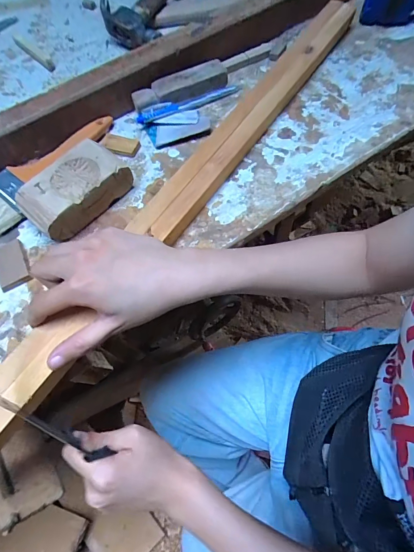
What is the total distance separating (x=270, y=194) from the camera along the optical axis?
0.34 m

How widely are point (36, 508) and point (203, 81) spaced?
0.48 m

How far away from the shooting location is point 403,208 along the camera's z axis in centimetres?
123.5

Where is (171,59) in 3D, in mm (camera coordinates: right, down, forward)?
(-41, -249, 377)

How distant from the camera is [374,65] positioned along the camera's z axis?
41.8 centimetres

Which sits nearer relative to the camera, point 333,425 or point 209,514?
point 209,514

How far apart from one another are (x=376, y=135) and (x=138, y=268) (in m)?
0.30

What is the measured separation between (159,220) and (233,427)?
0.37 metres

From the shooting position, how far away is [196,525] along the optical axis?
287 mm

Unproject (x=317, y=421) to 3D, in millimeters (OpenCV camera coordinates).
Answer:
(130, 171, 386)

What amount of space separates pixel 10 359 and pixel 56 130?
257 mm

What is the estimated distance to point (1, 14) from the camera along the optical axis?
549mm

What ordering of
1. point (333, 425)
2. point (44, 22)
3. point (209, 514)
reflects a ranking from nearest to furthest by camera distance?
point (209, 514) < point (333, 425) < point (44, 22)

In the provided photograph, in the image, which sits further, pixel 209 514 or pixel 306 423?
pixel 306 423

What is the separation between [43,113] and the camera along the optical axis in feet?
1.16

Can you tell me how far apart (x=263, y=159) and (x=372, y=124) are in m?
0.13

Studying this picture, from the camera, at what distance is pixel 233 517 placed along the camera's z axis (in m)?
0.29

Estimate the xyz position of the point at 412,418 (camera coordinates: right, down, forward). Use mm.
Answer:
(140, 98, 225)

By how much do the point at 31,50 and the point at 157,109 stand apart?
10.19 inches

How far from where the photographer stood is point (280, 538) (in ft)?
0.96

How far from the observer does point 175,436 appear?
0.59m

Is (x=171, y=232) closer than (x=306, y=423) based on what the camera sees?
Yes

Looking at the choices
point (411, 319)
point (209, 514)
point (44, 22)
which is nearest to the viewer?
point (411, 319)
